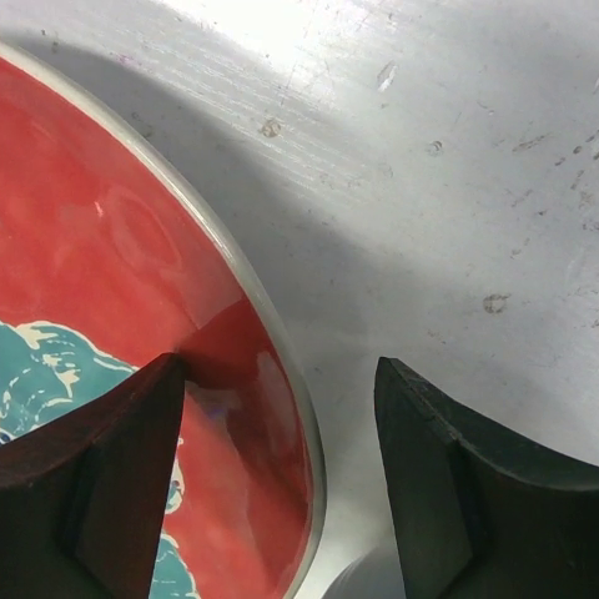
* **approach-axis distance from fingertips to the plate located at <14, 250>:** 31 millimeters
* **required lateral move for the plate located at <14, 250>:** Left
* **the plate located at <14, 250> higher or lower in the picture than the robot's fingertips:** Higher
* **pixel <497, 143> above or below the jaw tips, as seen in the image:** Above
